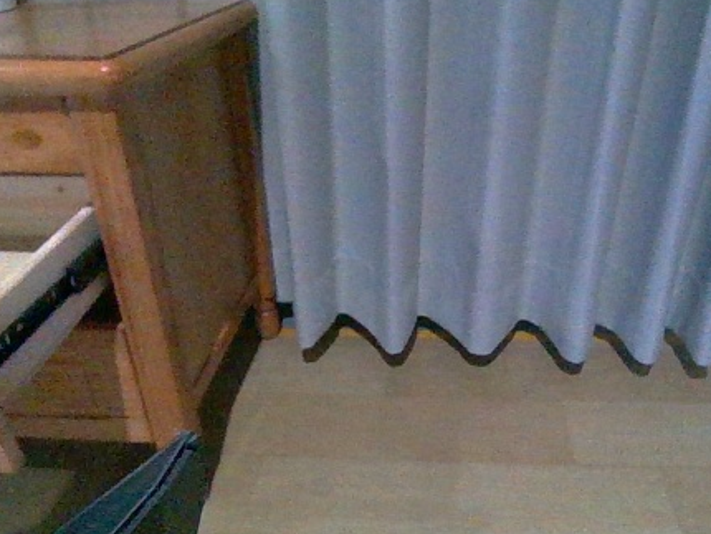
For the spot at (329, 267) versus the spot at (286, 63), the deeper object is the spot at (329, 267).
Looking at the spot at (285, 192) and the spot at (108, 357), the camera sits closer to the spot at (108, 357).
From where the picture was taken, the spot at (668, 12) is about 776 mm away.
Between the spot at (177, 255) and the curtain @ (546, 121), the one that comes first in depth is the spot at (177, 255).
